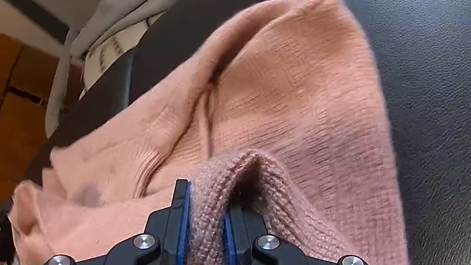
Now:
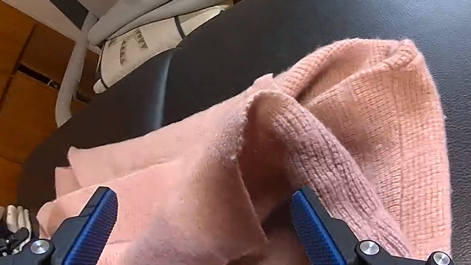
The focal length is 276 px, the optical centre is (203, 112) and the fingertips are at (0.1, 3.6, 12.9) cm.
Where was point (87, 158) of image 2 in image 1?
[65, 154]
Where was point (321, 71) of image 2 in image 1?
[245, 32]
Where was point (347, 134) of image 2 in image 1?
[269, 85]
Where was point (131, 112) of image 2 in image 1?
[102, 110]
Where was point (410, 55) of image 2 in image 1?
out of view
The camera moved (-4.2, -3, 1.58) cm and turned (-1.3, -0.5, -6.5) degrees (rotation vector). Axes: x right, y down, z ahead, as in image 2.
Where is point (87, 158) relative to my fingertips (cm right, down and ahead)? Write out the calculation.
In image 1: (65, 154)
Lens distortion: large, but it mostly cancels out here
With the camera's turn undone = (65, 154) rotated by (1.3, 0.5, 6.5) degrees = (65, 132)
Disparity in y = 132 - 158 = -26 px
Pixels from centre = 132 - 112 = 20 px
Depth = (focal length * move down - pixels from centre * move ahead) / disparity = (276 * (-3) - 20 * 1.58) / (-26) = (-828 - 31.6) / (-26) = -859.6 / (-26) = 33.1 cm
Right of the camera ~ -15.0 cm
Down from the camera ~ 6.0 cm
From the fingertips = (right, down, depth) - fingertips = (-15.0, 6.0, 33.1) - (0.1, 3.6, 12.9) = (-15.1, 2.4, 20.2) cm
Between the fingers? no
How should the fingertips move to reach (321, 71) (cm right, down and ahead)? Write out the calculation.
In image 1: (245, 32)
Lens distortion: too large to triangulate
Depth ~ 16.1 cm
Right of the camera ~ 7.5 cm
Down from the camera ~ -2.6 cm
From the fingertips = (right, down, depth) - fingertips = (7.5, -2.6, 16.1) - (0.1, 3.6, 12.9) = (7.4, -6.2, 3.2) cm
Between the fingers? no
